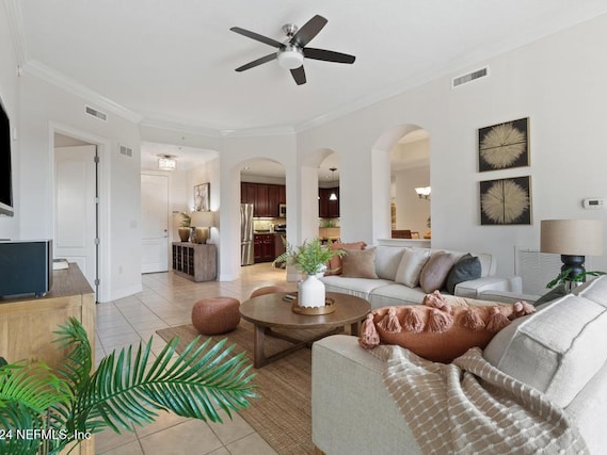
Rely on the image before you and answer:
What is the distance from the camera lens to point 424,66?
3828 mm

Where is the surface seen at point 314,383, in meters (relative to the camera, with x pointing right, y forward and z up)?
(0.05, 1.37, -0.65)

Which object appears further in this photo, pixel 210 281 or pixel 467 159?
pixel 210 281

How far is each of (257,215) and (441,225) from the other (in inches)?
261

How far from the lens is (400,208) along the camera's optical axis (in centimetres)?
828

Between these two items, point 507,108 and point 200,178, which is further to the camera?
point 200,178

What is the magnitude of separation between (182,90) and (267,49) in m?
1.60

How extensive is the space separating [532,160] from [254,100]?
3.64 m

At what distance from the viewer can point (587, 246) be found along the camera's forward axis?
223cm

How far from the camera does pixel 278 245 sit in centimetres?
977

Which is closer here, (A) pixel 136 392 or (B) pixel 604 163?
(A) pixel 136 392

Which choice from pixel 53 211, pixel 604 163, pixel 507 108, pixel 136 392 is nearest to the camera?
pixel 136 392

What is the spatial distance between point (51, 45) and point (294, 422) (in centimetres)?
415

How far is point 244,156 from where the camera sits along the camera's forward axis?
6.47m

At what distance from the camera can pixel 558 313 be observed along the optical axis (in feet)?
3.26

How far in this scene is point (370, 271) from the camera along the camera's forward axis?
3.84 meters

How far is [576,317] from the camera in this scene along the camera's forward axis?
3.26 ft

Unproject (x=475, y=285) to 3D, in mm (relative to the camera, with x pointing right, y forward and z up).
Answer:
(1449, 2720, -485)

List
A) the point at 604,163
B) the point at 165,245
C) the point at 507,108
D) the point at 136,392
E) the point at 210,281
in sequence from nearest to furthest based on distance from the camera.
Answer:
the point at 136,392, the point at 604,163, the point at 507,108, the point at 210,281, the point at 165,245

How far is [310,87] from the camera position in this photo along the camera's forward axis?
4.42 meters

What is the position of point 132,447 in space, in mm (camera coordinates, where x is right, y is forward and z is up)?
(-883, 1722, -1138)

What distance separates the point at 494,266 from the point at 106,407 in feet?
11.0

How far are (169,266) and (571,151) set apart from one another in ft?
26.1
